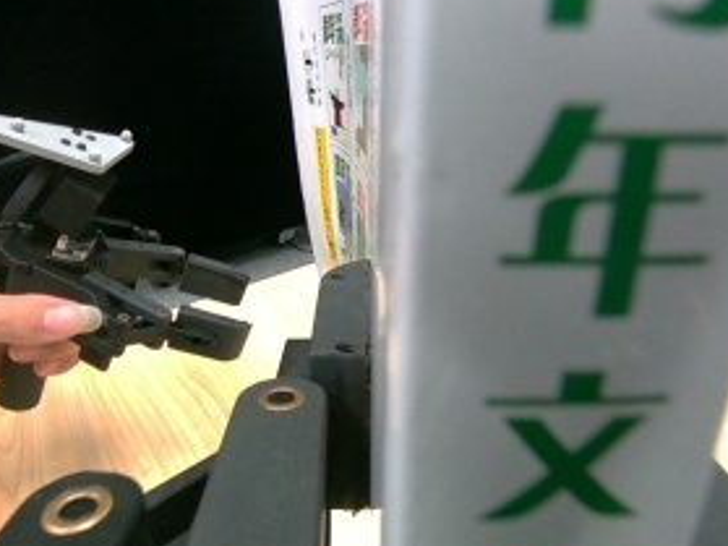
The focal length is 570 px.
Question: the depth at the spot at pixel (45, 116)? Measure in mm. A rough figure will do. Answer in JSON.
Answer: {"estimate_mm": 1115}

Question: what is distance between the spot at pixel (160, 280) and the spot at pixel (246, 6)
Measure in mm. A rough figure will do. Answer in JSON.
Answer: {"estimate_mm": 1064}

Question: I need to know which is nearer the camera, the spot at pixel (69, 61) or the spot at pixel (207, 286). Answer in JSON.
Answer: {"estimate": "spot at pixel (207, 286)"}

